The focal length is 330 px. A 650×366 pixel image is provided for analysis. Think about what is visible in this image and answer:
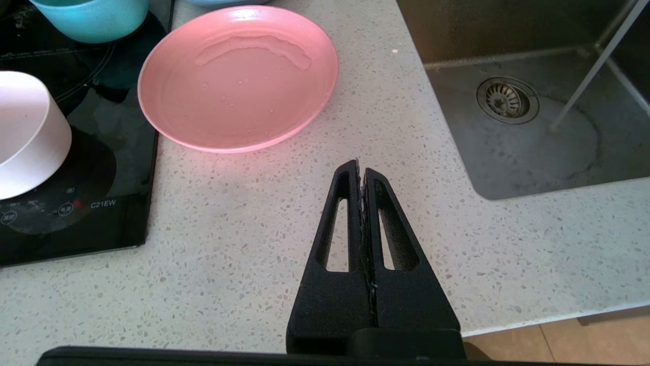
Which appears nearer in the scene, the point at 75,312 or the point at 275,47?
the point at 75,312

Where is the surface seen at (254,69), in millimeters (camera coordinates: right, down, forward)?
(-81, -134, 372)

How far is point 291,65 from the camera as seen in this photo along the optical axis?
0.37 meters

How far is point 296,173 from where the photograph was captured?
30.3 centimetres

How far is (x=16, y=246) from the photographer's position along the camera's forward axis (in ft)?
0.91

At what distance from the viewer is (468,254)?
0.880 ft

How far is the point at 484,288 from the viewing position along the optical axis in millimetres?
256

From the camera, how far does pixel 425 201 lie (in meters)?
0.29

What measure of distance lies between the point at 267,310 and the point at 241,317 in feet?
0.07

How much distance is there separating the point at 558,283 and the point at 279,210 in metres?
0.23

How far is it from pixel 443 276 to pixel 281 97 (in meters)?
0.23

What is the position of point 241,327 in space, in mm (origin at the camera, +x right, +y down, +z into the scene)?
(-63, 105, 247)

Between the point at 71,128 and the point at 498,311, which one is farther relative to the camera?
the point at 71,128

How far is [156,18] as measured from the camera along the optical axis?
0.42m

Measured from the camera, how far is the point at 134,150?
0.32m

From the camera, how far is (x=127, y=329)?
24.8 cm

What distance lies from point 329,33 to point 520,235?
0.971 feet

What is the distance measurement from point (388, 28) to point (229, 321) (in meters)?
0.36

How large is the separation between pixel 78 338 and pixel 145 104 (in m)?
0.20

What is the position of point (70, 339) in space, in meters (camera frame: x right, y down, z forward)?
(-0.192, 0.114, 0.246)
